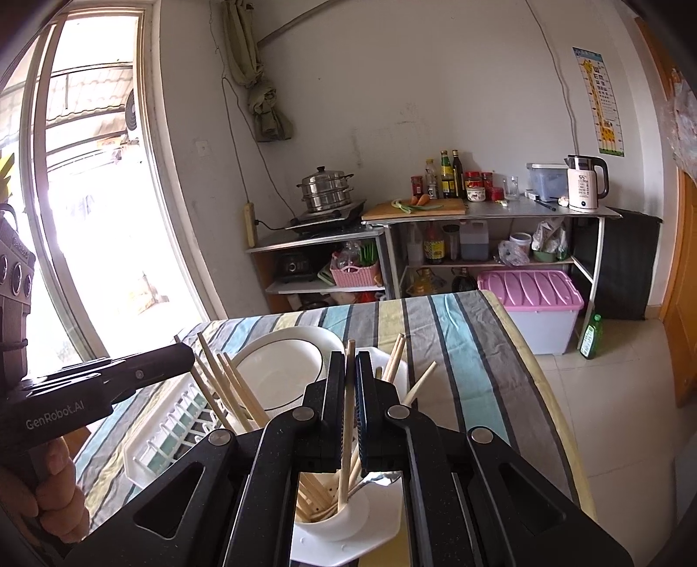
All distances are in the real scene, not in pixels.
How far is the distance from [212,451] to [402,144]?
1.536 metres

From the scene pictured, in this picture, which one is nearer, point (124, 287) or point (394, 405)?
point (394, 405)

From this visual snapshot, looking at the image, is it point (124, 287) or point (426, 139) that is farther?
point (124, 287)

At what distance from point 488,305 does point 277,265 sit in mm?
1264

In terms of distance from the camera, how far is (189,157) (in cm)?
96.7

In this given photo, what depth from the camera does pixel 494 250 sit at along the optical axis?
129.8 cm

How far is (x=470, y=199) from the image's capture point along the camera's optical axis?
1166 mm

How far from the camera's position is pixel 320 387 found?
3.77 inches

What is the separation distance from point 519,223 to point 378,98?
3.442ft

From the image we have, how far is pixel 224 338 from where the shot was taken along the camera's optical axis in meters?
0.528

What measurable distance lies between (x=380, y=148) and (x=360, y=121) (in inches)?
7.82

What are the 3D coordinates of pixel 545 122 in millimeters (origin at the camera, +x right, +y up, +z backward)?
(1067, 914, -915)

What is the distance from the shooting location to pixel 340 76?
3.882 feet

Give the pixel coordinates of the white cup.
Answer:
(335, 519)

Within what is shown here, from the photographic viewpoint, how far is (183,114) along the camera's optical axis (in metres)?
0.874

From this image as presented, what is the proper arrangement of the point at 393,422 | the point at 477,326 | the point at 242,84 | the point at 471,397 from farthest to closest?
the point at 242,84
the point at 477,326
the point at 471,397
the point at 393,422

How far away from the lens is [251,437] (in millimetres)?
71

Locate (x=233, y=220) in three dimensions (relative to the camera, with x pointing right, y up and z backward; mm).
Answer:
(-574, 367, -1247)
